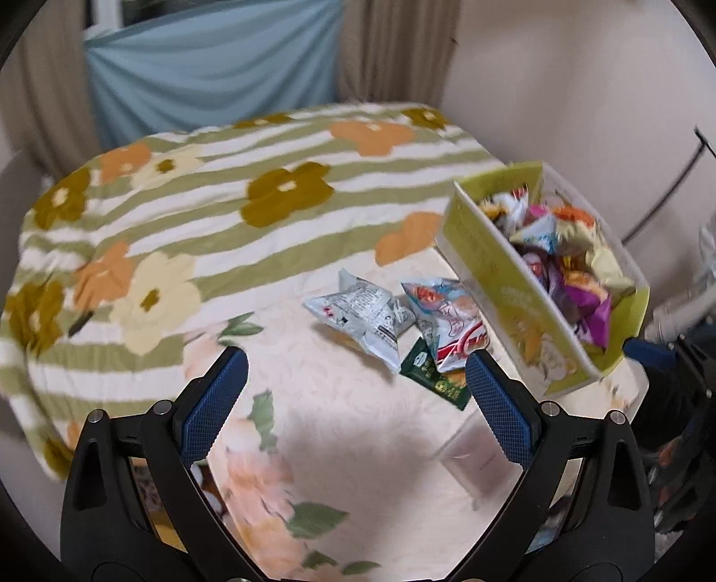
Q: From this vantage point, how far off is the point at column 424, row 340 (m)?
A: 0.328 m.
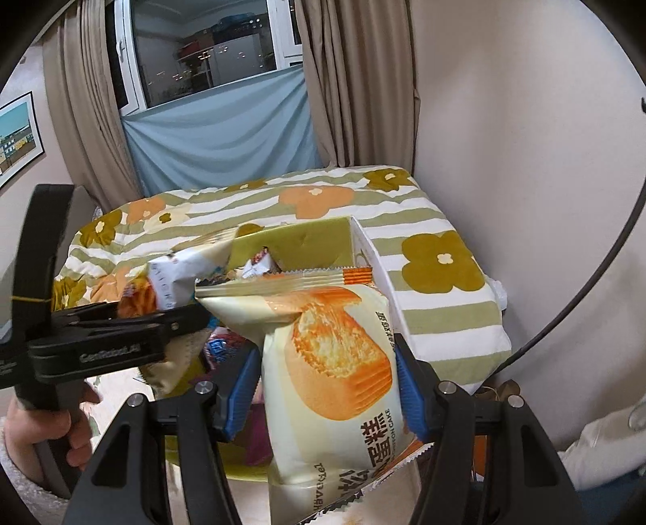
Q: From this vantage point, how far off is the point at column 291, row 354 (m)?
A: 0.084 m.
